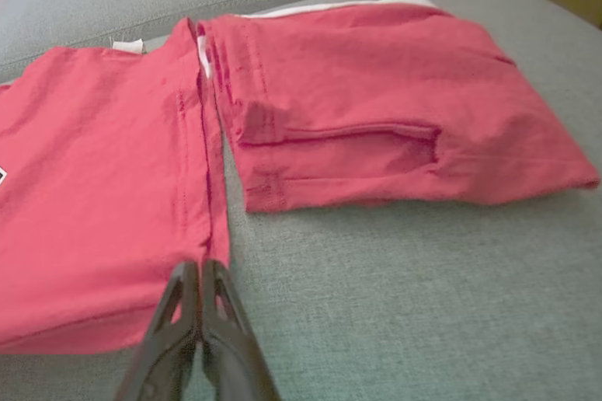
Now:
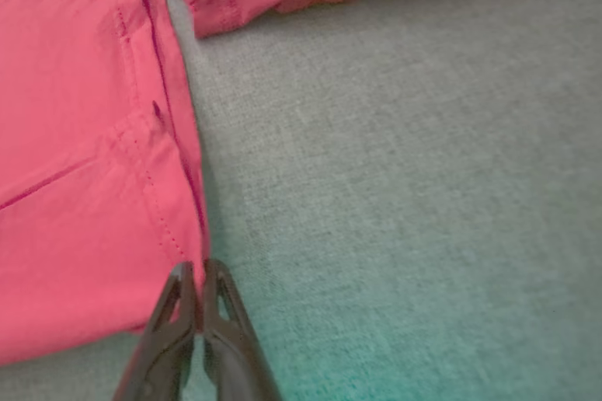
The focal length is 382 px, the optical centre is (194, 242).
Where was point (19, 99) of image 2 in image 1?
[89, 233]
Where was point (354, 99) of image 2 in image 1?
[373, 304]
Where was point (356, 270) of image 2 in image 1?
out of view
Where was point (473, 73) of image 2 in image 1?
[473, 300]
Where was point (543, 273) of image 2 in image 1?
out of view
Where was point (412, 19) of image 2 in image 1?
[429, 236]
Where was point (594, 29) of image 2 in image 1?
[579, 276]
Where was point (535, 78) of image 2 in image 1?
[524, 316]
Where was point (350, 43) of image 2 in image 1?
[375, 249]
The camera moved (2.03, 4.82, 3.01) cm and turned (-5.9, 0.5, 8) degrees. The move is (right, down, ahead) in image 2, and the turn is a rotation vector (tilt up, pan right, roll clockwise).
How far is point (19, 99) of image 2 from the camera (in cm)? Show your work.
Match in image 1: (89, 233)
Lens distortion: small
Corrected for the turn = (89, 233) rotated by (5.9, -0.5, -8) degrees = (82, 209)
Disparity in y = 209 - 99 = 110 px
Pixels from centre = 209 - 242 = -33 px
Depth = (focal length * move down - pixels from centre * move ahead) / disparity = (382 * 4.82 - (-33) * 3.01) / 110 = (1841.24 - (-99.33)) / 110 = 1940.57 / 110 = 17.6 cm
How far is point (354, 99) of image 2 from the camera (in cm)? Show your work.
Match in image 1: (373, 304)
Lens distortion: small
Corrected for the turn = (373, 304) rotated by (5.9, -0.5, -8) degrees = (372, 239)
Disparity in y = 239 - 99 = 140 px
Pixels from centre = 239 - 242 = -3 px
Depth = (focal length * move down - pixels from centre * move ahead) / disparity = (382 * 4.82 - (-3) * 3.01) / 140 = (1841.24 - (-9.03)) / 140 = 1850.27 / 140 = 13.2 cm
